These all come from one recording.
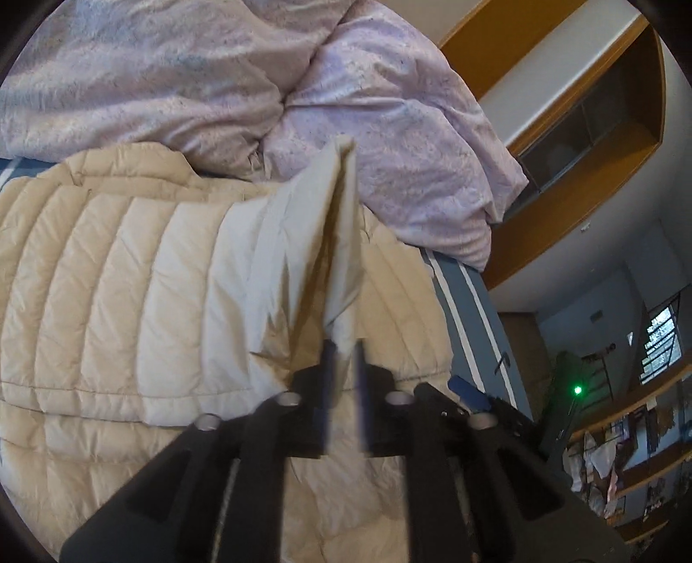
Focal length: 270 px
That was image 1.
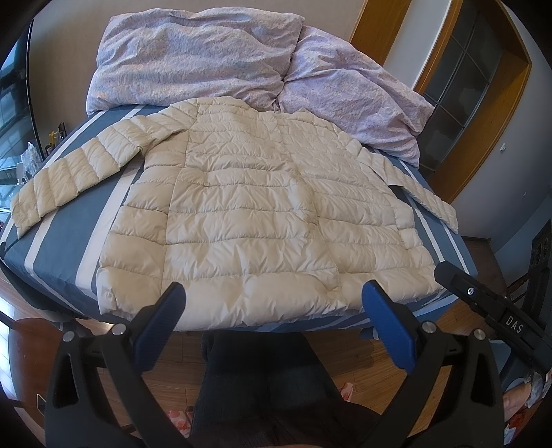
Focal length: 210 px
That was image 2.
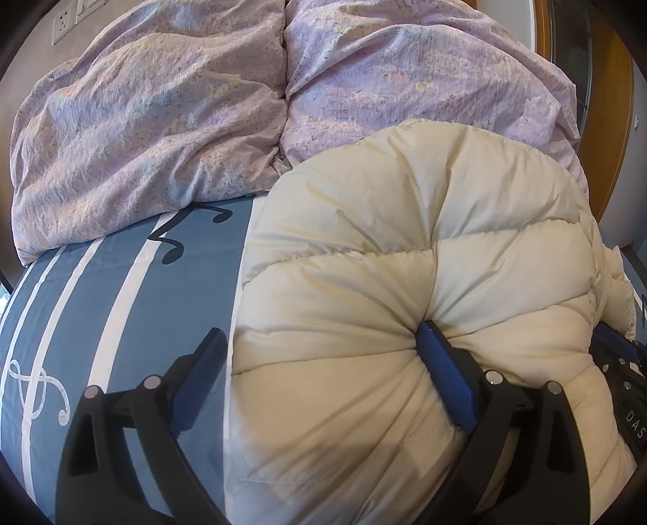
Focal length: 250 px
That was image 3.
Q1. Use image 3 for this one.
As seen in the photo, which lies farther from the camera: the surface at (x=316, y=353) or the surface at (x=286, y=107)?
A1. surface at (x=286, y=107)

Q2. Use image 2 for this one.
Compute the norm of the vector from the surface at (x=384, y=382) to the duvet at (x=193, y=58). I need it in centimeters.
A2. 151.1

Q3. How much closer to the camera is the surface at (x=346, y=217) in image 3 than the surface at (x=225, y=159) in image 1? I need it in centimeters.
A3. 19.5

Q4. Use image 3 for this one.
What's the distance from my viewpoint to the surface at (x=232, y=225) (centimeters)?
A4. 24.6

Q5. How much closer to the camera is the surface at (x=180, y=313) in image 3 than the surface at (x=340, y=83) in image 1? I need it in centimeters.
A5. 11.0

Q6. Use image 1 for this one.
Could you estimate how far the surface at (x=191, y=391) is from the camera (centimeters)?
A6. 14.5

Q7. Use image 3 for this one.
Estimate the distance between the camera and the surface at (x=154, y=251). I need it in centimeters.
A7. 22.3

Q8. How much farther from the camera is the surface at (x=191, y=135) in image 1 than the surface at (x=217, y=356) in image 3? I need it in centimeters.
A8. 14.9

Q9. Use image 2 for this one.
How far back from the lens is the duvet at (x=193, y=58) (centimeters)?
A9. 42.6

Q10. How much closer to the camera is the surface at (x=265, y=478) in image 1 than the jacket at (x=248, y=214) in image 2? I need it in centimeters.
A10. 21.9

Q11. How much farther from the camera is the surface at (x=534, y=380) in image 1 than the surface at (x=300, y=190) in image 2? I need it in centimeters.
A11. 209.1

